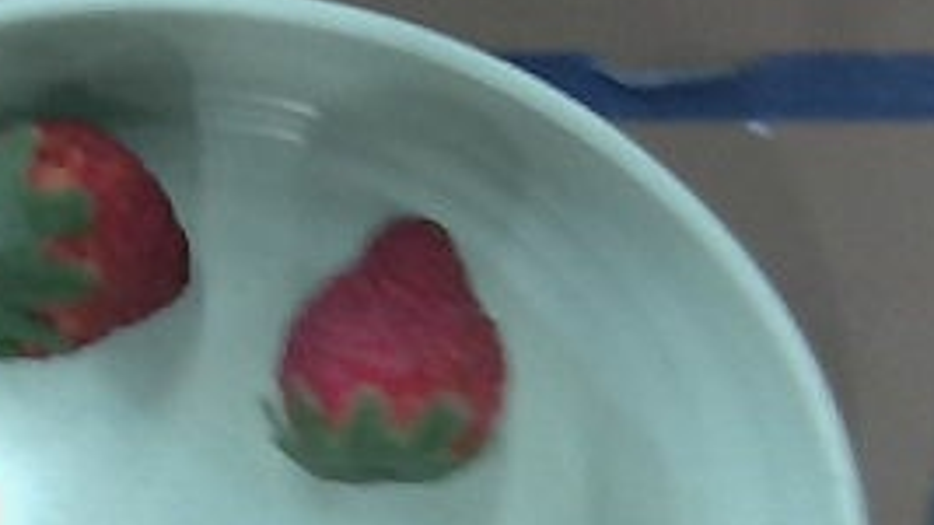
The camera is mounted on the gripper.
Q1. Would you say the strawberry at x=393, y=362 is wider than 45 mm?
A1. nope

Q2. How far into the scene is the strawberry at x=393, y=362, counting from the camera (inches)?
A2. 7.9 in

